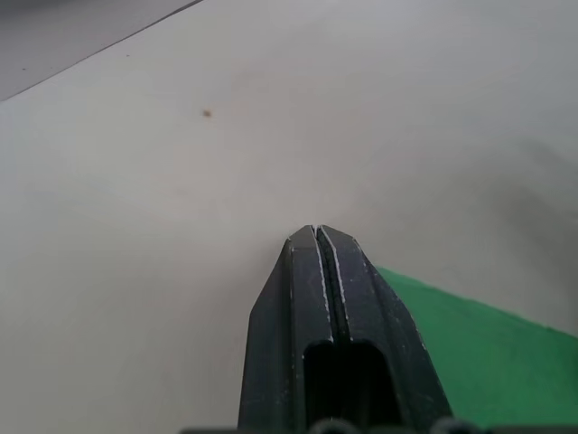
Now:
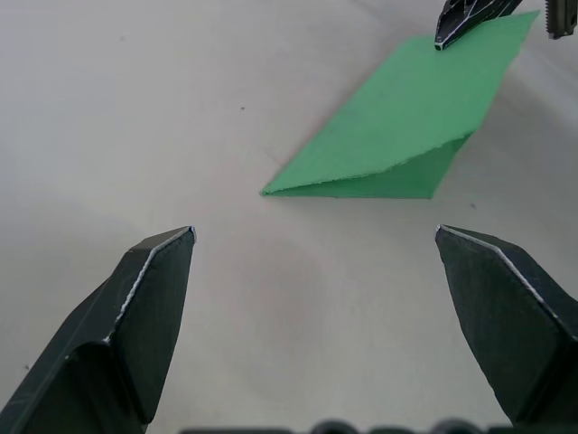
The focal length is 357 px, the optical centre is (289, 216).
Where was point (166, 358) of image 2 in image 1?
on the gripper
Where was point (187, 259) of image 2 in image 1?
on the gripper
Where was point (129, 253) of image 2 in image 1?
on the gripper
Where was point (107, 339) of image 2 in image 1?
on the gripper
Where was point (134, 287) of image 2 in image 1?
on the gripper
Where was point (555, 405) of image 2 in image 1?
on the gripper
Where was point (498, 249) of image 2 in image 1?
on the gripper
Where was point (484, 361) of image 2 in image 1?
on the gripper
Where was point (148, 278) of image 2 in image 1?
on the gripper
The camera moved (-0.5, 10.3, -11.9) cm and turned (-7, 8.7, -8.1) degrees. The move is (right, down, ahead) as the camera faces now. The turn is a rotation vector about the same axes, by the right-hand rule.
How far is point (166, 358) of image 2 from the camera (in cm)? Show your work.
In image 1: it moves with the camera, so can't triangulate
Depth by eye ≈ 7.6 cm
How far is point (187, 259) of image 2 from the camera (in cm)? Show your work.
In image 1: it moves with the camera, so can't triangulate
Depth by eye ≈ 9.6 cm
